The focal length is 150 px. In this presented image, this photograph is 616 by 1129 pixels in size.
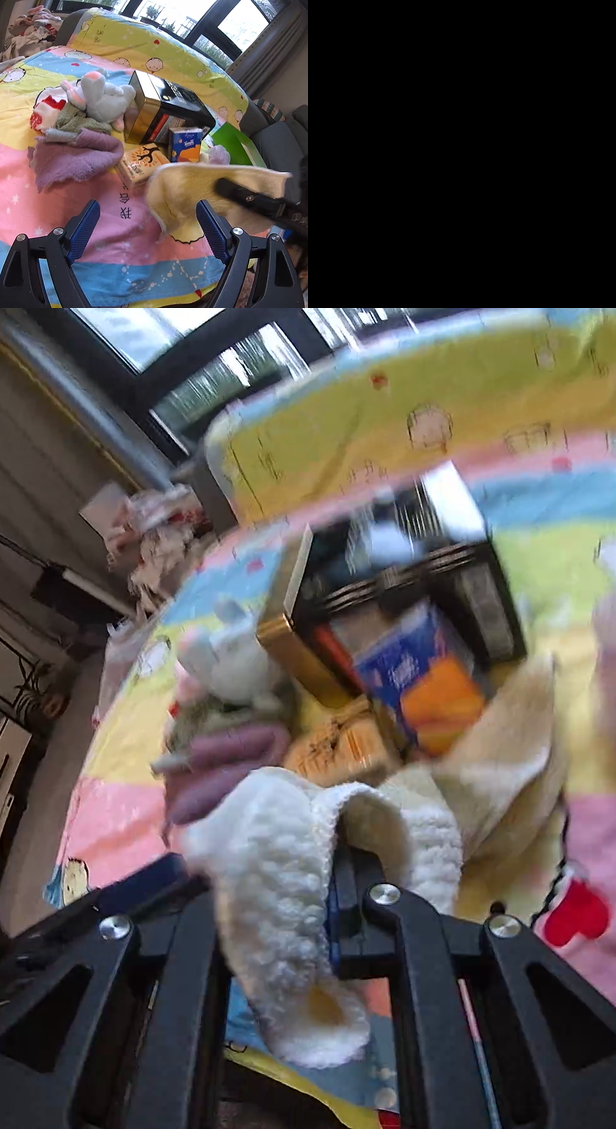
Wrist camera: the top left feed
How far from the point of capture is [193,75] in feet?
1.948

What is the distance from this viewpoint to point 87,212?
3.44 inches

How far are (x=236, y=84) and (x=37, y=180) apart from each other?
38.02 inches

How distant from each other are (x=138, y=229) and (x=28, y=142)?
0.188 meters

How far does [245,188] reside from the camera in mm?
121

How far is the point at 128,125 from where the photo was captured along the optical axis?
0.234 m

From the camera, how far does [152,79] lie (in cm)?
24.3

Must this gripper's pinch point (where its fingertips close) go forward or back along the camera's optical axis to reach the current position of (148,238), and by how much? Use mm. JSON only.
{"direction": "forward", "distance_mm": 25}

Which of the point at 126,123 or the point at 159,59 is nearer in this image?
the point at 126,123

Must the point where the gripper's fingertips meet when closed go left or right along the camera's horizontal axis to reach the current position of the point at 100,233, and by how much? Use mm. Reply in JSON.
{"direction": "left", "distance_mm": 52}

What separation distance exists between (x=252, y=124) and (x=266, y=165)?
0.962ft

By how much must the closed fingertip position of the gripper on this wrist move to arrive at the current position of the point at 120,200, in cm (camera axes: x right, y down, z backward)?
(-3.6, 1.6, -4.4)

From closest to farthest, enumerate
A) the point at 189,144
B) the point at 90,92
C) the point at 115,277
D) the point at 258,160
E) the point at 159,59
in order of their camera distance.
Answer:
the point at 115,277, the point at 90,92, the point at 189,144, the point at 258,160, the point at 159,59

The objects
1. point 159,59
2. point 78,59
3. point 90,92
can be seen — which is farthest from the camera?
point 159,59

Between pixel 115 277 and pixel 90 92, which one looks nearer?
pixel 115 277

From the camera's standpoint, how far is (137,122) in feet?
0.693

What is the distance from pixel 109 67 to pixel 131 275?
505 mm

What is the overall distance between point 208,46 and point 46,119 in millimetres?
1483

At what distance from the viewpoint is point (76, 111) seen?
15.6 centimetres

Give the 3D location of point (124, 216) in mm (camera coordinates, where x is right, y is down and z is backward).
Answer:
(-35, 73, -158)

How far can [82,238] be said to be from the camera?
0.233ft

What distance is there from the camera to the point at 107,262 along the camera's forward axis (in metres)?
0.113

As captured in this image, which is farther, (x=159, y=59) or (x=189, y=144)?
(x=159, y=59)

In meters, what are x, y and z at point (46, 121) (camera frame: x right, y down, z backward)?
(-0.129, -0.041, -0.137)

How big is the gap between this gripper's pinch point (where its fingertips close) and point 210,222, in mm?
62

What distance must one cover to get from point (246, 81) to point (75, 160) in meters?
1.463

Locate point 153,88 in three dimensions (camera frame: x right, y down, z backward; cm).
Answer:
(-0.1, -10.6, -21.7)
